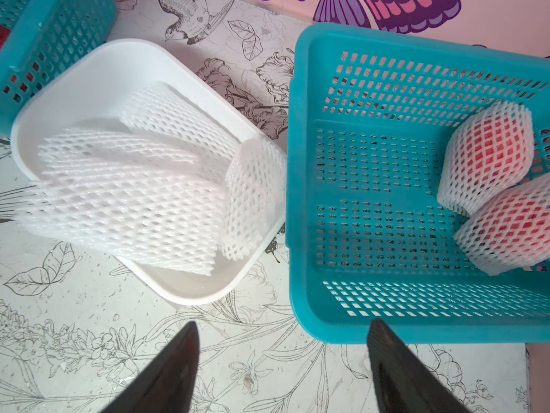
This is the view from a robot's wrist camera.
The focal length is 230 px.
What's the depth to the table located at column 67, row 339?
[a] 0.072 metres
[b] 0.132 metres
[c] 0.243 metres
[c] 0.243 metres
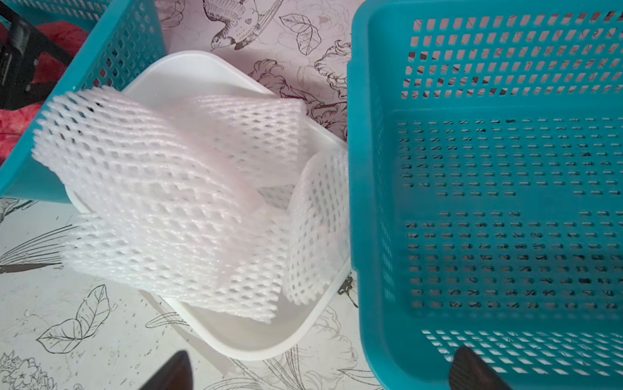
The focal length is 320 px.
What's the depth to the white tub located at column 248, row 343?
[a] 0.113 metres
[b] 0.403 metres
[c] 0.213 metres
[c] 0.213 metres
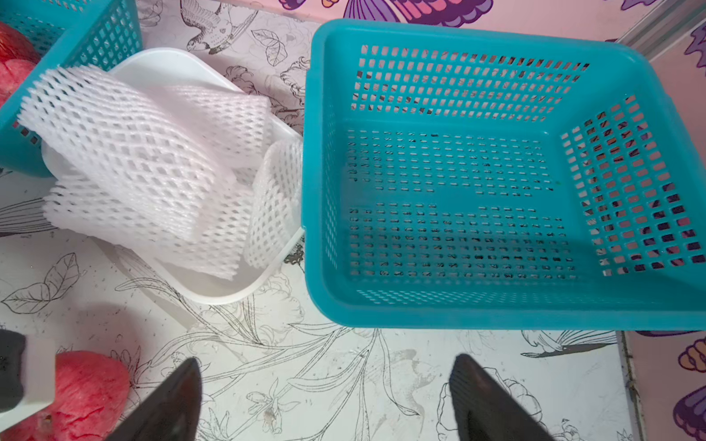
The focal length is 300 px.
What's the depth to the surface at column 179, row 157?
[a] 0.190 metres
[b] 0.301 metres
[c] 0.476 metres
[a] 0.190 metres
